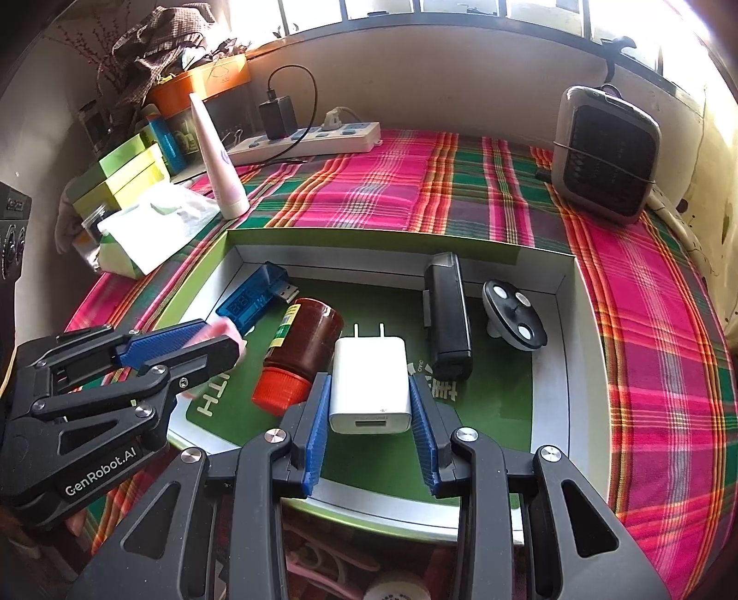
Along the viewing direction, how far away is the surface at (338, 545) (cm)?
8.7 centimeters
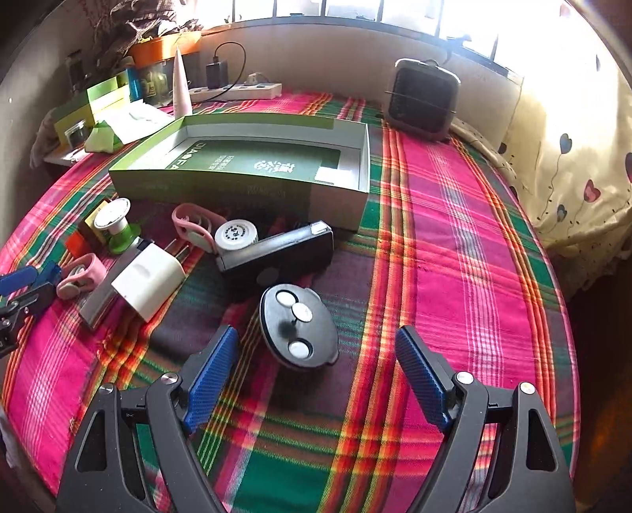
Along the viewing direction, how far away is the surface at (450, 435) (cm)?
4.6 centimeters
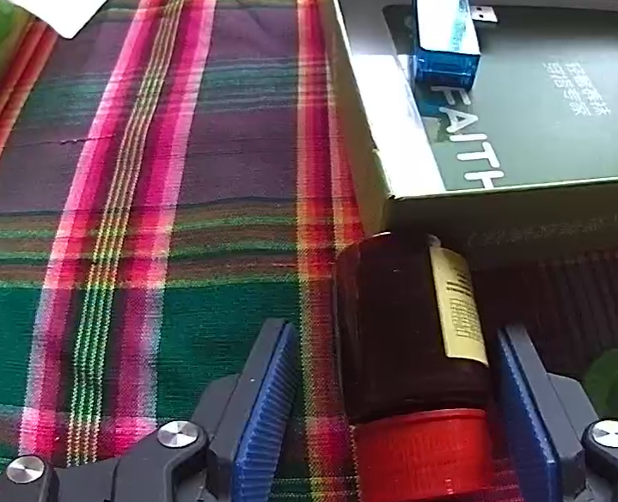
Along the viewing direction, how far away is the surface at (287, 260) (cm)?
14.5 centimeters
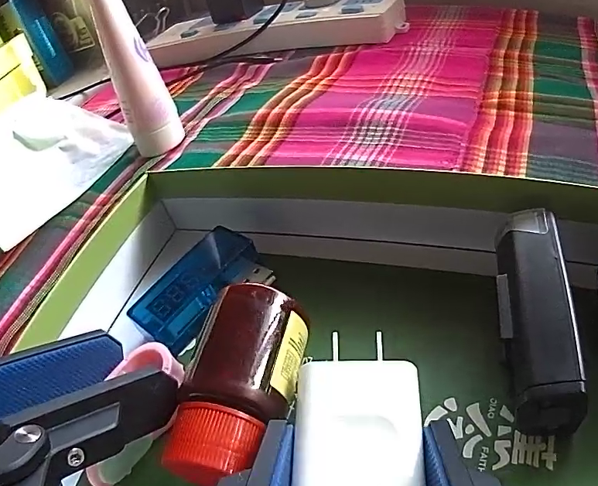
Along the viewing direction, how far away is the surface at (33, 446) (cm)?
8.6 centimeters
